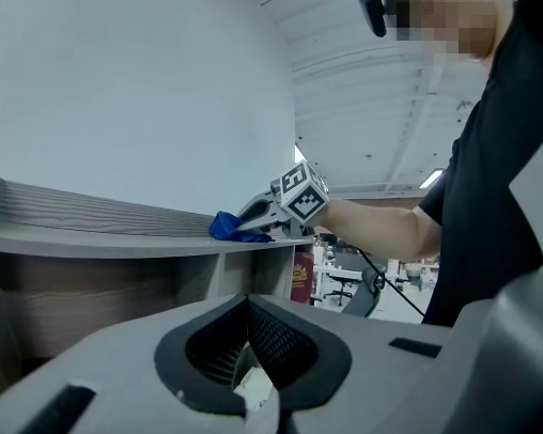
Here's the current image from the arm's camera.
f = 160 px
> Give the 3D distance separating the shelf located at (95,239) and the cloth located at (230,228).
[a] 23 cm [b] 16 cm [c] 11 cm [d] 34 cm
[a] 23 cm
> At what distance from the camera does the cloth located at (230,228) appear?
[a] 32 cm [b] 46 cm [c] 65 cm
[a] 32 cm
> Quick check: how far is the point at (270,222) from the point at (232,256)?
[a] 20 cm [b] 10 cm
[a] 20 cm
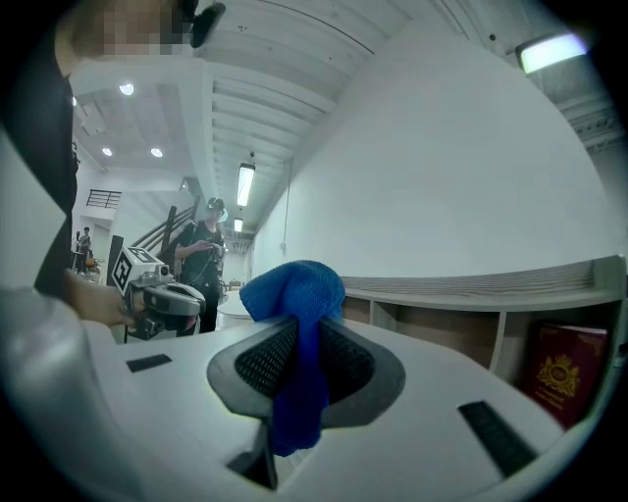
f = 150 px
> Give the 3D distance separating the point at (301,274) and the point at (261,334).
[a] 6 cm [b] 10 cm
[a] 6 cm
> At what distance from the camera does the blue cloth located at (293,293) appear?
[a] 22 cm [b] 11 cm
[b] 11 cm
> Quick check: how far is the point at (283,159) from the blue cloth located at (293,293)?
[a] 234 cm [b] 120 cm
[a] 234 cm
